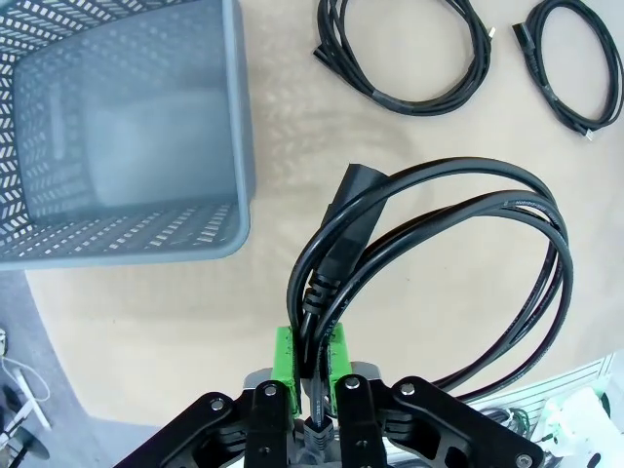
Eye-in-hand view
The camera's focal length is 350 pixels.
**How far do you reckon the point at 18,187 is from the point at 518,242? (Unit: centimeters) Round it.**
roughly 58 cm

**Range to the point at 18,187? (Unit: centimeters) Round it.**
roughly 30 cm

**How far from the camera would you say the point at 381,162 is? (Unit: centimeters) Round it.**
roughly 33 cm

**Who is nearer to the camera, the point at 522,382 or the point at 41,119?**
the point at 41,119

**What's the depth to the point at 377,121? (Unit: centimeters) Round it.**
roughly 31 cm

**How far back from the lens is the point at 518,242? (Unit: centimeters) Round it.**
roughly 36 cm

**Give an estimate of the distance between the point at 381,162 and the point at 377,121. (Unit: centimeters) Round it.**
roughly 4 cm

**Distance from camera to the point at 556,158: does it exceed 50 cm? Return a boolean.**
false

